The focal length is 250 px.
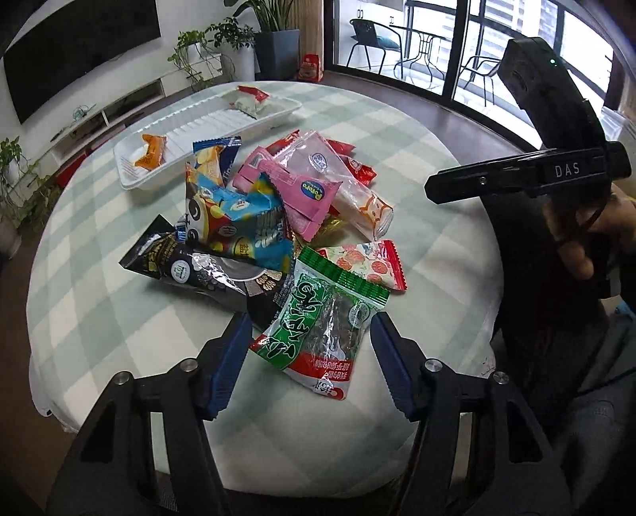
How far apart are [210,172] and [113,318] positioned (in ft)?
0.60

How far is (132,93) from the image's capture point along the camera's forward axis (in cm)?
130.2

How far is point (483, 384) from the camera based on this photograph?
0.199 feet

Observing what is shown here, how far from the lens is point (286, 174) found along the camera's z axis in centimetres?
19.6

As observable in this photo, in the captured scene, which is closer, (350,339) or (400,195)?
(350,339)

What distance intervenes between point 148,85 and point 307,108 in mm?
2008

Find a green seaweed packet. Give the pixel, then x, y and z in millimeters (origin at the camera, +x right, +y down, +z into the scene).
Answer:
(318, 330), at (5, 48, 156)

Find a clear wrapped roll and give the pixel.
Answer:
(350, 190)

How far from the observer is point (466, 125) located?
1.60m

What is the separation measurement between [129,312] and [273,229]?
0.16 m

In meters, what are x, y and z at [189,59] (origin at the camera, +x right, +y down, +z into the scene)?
(-0.961, -1.559, 1.310)

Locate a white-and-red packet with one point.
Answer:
(248, 101)

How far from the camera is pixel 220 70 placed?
1543mm

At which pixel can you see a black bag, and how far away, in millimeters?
[190,265], 160 millimeters

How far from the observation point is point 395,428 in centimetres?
12.9

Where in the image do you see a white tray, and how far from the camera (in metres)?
(206, 127), 0.382 metres

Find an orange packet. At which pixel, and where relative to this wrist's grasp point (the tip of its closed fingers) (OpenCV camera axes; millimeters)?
[150, 153], offset (-246, -192, 166)

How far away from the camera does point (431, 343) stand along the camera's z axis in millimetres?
163

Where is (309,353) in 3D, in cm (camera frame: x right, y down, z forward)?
(-0.1, 6.3, 15.0)

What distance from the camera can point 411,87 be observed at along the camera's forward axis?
1874mm

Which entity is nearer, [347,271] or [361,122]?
[347,271]

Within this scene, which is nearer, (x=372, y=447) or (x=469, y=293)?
(x=372, y=447)

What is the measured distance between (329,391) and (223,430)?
78 millimetres
